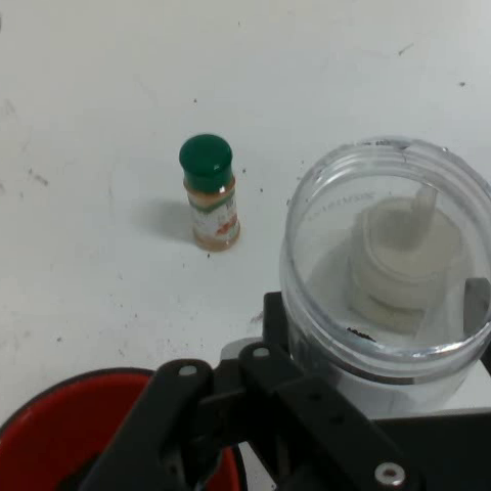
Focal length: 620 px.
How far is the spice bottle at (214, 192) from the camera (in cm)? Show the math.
Actual size ≈ 3.3 cm
Edge pixels: (188, 195), (234, 190)
Apparent size = √((234 - 188)² + (195 - 190)²) = 46 px
Depth = focal length · actual size / apparent size = 620 · 3.3 / 46 = 44.5 cm
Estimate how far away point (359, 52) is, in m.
0.63
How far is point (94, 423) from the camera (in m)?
0.39
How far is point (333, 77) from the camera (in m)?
0.61
